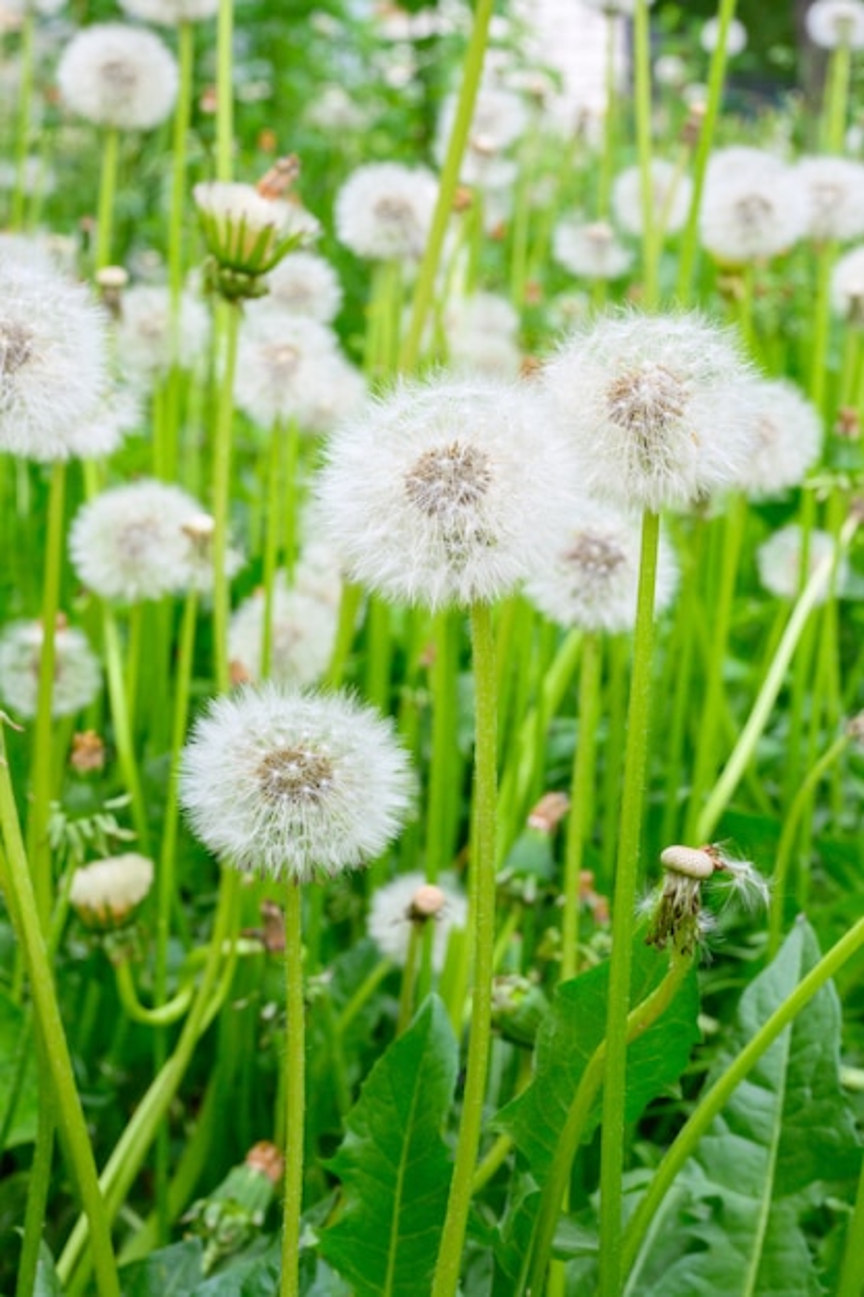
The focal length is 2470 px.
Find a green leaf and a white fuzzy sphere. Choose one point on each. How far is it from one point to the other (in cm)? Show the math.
Green leaf: pixel (396, 1165), depth ~ 52.6 cm
White fuzzy sphere: pixel (446, 490), depth ~ 46.7 cm
Difference in the image plane ~ 14.0 cm
Depth difference = 52.6 - 46.7 = 5.9 cm
Distance = sqrt(difference in the image plane**2 + depth difference**2) = sqrt(14.0**2 + 5.9**2) = 15.2 cm
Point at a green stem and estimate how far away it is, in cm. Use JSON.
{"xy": [483, 958], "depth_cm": 44.9}
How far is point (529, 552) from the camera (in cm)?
46.5
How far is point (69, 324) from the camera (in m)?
0.551
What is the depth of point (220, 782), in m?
0.485
